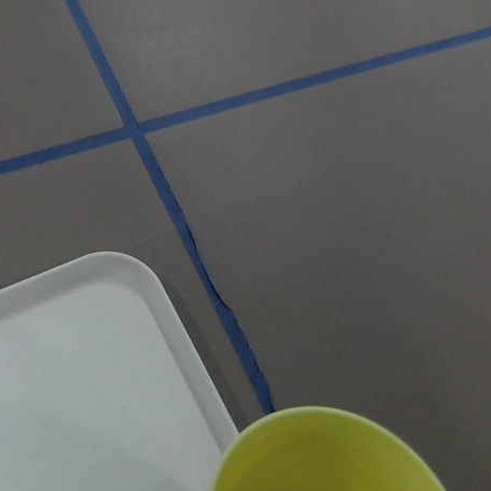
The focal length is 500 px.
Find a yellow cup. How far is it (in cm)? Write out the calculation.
Location: (347, 447)
Edge pixels: (222, 459), (421, 459)
Size in the image = 421 - 222 = 199 px
Physical size ~ 7.4 cm
Distance = focal length * physical size / size in the image = 500 * 7.4 / 199 = 18.6 cm
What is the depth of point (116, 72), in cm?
36.8
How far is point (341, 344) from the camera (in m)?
0.308
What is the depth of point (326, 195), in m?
0.351
